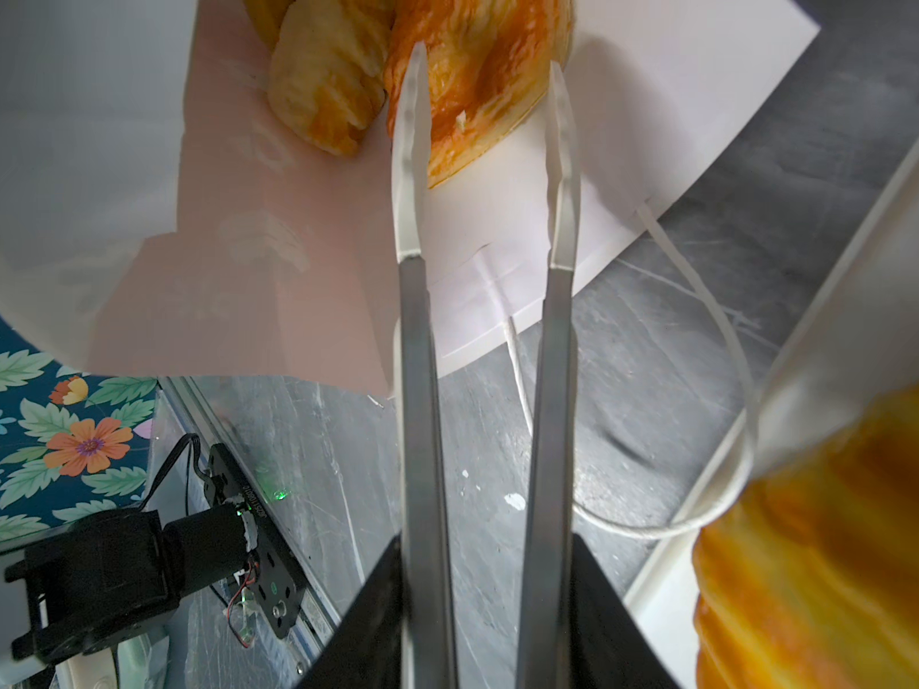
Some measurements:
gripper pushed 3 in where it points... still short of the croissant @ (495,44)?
yes

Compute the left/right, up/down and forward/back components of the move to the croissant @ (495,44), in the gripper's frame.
0.3 in right, 4.6 in up and 5.3 in forward

